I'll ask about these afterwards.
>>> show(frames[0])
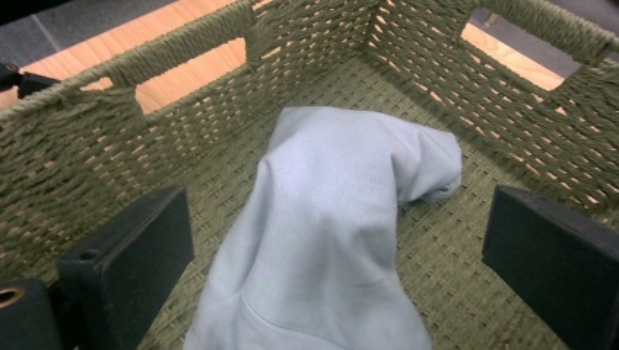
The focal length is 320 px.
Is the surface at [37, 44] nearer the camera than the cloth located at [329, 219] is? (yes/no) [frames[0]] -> no
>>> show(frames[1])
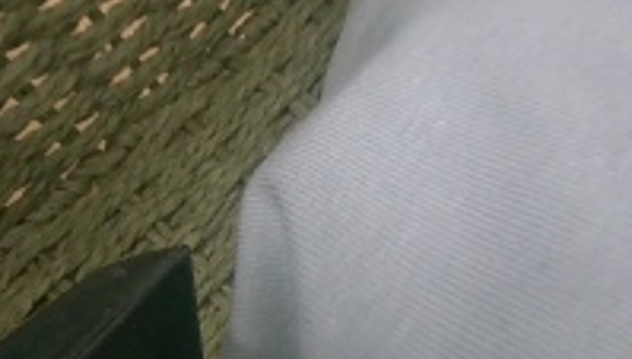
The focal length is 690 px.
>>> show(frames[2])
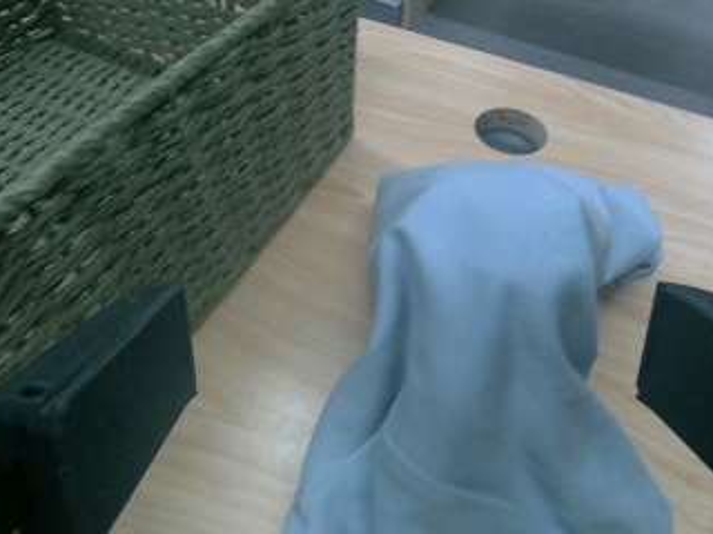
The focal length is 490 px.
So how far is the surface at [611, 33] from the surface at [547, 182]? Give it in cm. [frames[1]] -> 2
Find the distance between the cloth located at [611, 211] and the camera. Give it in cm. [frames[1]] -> 6
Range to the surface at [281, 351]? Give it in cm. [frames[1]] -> 8
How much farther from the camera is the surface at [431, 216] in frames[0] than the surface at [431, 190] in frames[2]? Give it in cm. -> 7
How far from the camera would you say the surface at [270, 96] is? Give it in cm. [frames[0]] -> 28
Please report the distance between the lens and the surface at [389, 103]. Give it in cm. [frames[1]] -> 8
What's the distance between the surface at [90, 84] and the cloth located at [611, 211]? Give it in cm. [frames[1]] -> 13
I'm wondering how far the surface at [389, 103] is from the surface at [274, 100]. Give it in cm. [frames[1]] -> 11
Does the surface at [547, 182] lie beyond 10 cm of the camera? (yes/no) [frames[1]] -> no
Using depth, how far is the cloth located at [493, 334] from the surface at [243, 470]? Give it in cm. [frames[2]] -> 12
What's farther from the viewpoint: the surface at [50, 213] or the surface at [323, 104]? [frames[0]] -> surface at [323, 104]
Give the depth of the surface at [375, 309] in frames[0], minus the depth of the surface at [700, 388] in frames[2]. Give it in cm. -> 10
